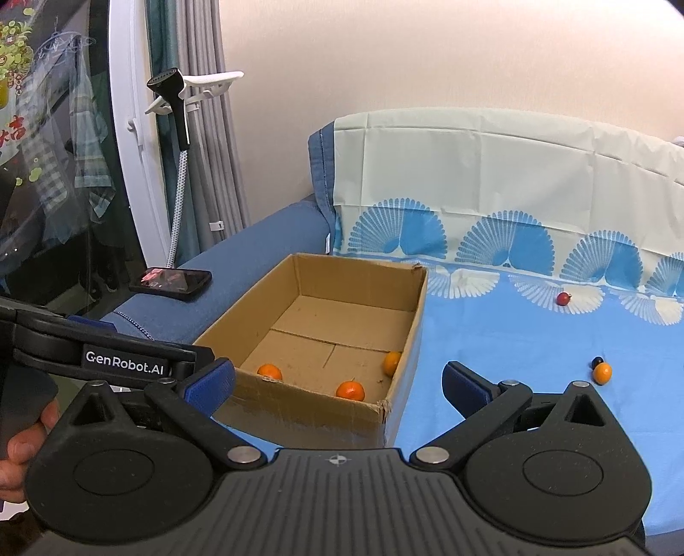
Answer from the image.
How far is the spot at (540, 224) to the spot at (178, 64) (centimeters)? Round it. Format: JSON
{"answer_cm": 120}

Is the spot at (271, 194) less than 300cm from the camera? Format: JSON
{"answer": true}

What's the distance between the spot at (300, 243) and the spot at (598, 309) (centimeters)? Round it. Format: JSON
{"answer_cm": 75}

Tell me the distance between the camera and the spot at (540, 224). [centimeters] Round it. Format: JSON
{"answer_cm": 69}

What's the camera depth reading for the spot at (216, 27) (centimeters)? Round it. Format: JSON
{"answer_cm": 84}

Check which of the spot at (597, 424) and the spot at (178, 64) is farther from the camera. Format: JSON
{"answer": "spot at (178, 64)"}

